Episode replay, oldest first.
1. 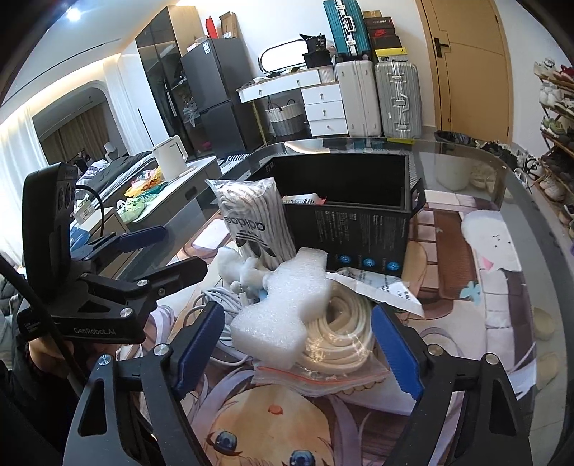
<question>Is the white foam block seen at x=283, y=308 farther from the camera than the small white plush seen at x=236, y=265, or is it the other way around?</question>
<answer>The small white plush</answer>
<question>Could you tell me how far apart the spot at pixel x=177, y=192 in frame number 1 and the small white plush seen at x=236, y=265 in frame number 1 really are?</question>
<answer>About 901mm</answer>
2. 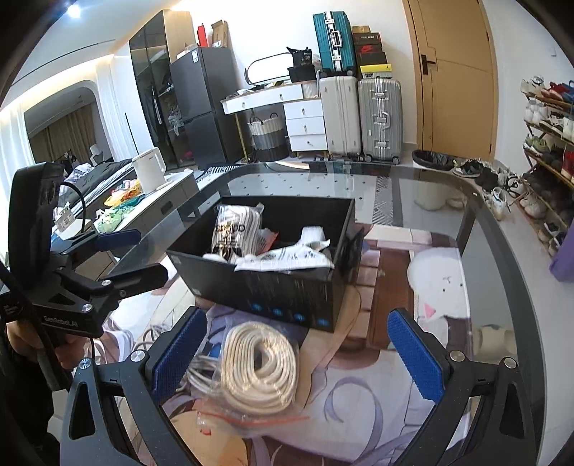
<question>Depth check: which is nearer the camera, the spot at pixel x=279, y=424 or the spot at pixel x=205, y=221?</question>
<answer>The spot at pixel x=279, y=424</answer>
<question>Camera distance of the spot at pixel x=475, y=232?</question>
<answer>About 276mm</answer>
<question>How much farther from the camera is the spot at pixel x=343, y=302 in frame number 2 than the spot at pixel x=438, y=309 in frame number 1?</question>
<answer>65mm</answer>
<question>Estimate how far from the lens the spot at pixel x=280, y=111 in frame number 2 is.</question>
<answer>About 2063mm</answer>
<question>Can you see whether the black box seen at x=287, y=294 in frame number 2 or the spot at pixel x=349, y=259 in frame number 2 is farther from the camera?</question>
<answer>The spot at pixel x=349, y=259 in frame number 2</answer>
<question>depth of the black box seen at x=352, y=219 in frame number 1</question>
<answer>About 154mm</answer>
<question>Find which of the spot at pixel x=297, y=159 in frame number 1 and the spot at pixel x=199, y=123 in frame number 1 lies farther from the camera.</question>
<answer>The spot at pixel x=199, y=123 in frame number 1</answer>
